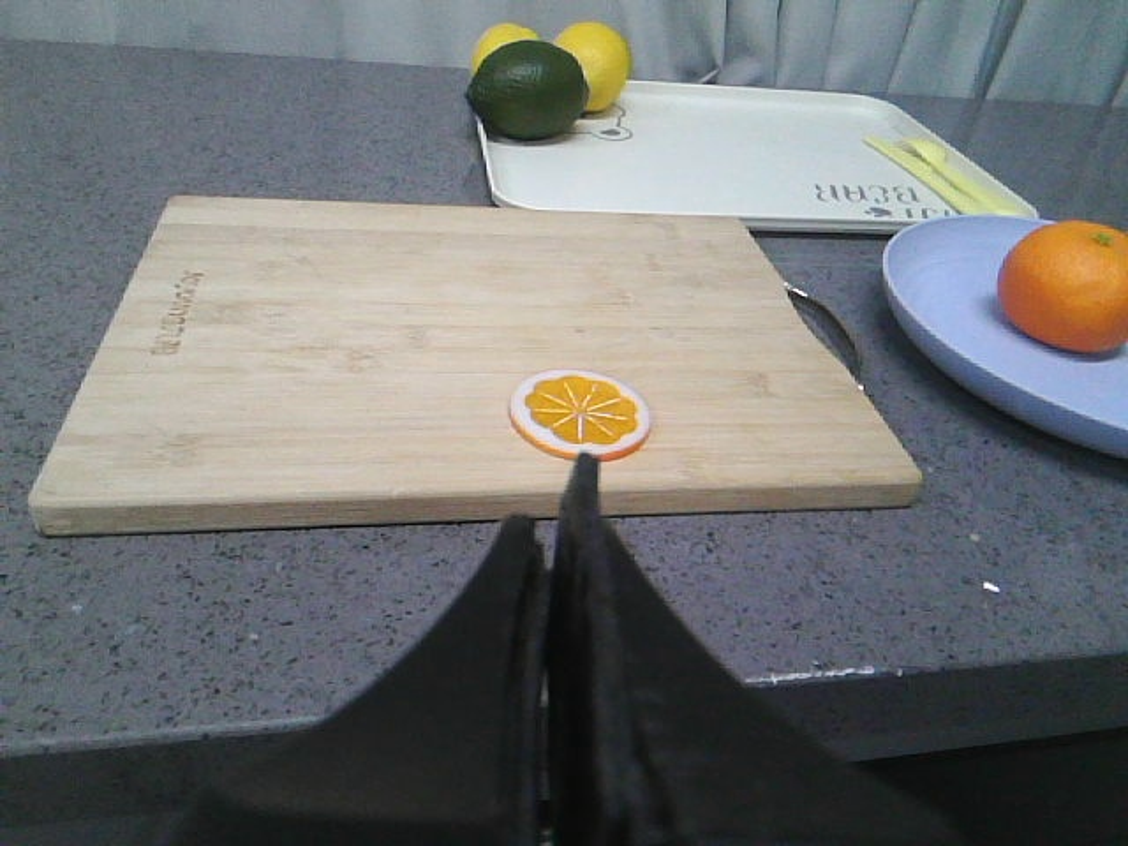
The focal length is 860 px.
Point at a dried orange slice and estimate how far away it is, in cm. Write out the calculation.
Position in the image: (570, 413)
Edge pixels: (509, 410), (648, 417)
Span in the image = √((648 - 509)² + (417 - 410)²) = 139 px
True span ≈ 5.7 cm
Distance from the camera = focal length · true span / span in the image = 860 · 5.7 / 139 = 35.3 cm
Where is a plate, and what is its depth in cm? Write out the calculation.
Position in the image: (765, 157)
Edge pixels: (479, 141), (899, 167)
Span in the image = √((899 - 479)² + (167 - 141)²) = 421 px
True span ≈ 32.4 cm
Distance from the camera = focal length · true span / span in the image = 860 · 32.4 / 421 = 66.2 cm
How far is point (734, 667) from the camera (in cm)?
28.2
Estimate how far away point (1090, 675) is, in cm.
30.9
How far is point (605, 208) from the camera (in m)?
0.559
